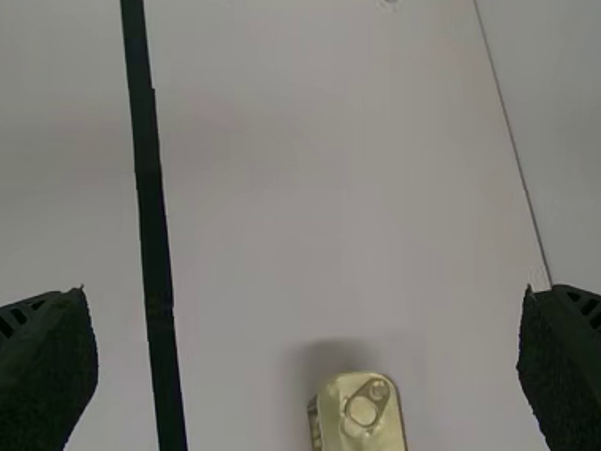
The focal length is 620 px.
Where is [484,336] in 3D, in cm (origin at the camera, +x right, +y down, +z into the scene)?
(14.5, 8.7, 47.6)

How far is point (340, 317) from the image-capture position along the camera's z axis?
0.464 m

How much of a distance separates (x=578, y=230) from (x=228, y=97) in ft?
0.981

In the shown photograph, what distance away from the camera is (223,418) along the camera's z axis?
0.425 metres

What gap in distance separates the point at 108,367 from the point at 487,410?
0.277 metres

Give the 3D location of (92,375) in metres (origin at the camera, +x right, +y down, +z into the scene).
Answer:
(-0.039, 0.028, 0.118)

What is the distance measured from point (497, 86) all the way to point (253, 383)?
34.7 centimetres

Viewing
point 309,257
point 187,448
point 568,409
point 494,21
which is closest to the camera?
point 568,409

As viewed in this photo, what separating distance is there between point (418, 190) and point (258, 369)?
197 millimetres

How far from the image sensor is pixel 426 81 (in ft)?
1.826

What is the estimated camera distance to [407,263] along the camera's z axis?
19.22 inches

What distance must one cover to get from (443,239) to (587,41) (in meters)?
0.182

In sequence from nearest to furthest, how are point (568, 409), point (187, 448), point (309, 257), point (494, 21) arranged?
point (568, 409) → point (187, 448) → point (309, 257) → point (494, 21)

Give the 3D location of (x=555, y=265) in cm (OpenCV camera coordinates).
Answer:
(21.2, 3.3, 49.9)

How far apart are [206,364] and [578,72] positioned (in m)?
0.351

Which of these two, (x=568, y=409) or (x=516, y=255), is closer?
(x=568, y=409)

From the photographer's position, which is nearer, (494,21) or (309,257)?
(309,257)

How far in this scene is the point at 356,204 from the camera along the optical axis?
501 mm

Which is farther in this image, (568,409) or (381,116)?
(381,116)

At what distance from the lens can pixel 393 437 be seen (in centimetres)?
39.4

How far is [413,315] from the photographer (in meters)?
0.473

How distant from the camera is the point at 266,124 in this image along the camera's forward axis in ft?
1.690

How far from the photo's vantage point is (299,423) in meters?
0.431
